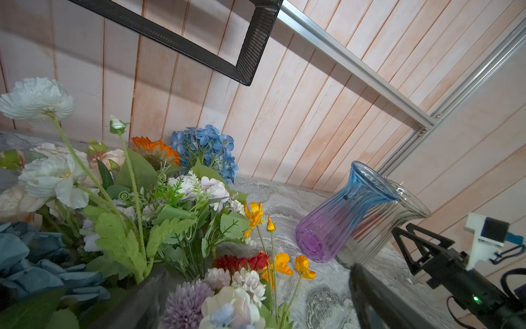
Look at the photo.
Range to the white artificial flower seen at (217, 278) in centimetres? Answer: 23.1
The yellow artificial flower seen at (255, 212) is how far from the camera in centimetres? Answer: 34.0
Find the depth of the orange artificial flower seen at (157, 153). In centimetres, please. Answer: 36.6
